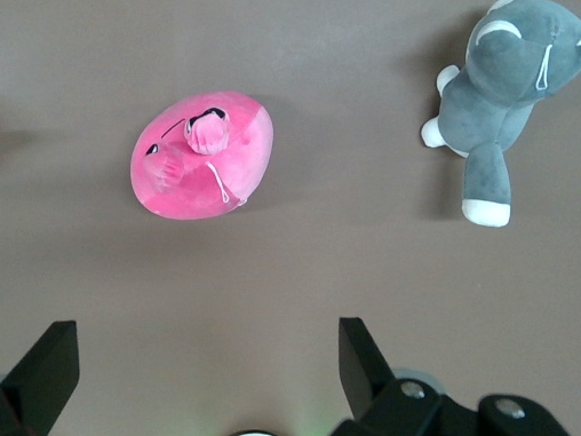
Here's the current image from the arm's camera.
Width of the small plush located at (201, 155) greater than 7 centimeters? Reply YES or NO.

YES.

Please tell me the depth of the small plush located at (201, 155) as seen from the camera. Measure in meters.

~0.473 meters.

